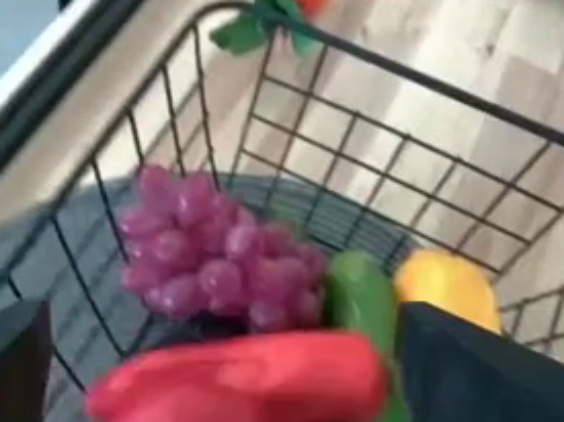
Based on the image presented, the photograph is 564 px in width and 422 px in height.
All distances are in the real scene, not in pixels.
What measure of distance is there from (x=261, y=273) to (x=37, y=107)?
0.638 feet

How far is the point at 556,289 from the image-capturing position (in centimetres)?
40.3

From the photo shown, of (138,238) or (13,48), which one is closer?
(138,238)

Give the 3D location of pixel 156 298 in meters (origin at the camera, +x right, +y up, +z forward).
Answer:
(-0.057, -0.039, 0.292)

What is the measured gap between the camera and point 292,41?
0.457 metres

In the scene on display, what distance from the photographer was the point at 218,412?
0.227m

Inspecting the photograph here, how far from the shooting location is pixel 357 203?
0.380 m

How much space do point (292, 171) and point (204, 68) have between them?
9.4 centimetres

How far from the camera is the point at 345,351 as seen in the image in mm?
284

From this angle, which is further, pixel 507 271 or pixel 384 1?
pixel 384 1

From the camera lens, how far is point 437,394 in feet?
0.318

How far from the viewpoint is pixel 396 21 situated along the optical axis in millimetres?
490

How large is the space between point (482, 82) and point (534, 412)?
423 mm

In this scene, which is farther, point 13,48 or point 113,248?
point 13,48

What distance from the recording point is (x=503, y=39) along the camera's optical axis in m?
0.496

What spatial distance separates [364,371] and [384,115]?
0.210 m

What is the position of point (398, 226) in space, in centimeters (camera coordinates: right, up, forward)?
(6.6, -0.9, 40.3)
